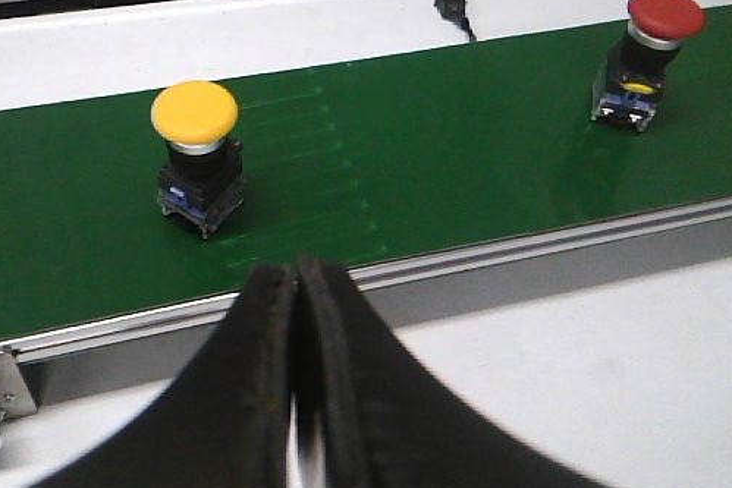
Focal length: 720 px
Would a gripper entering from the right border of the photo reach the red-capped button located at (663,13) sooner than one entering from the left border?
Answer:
yes
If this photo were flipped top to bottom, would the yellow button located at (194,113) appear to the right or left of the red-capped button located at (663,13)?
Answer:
left
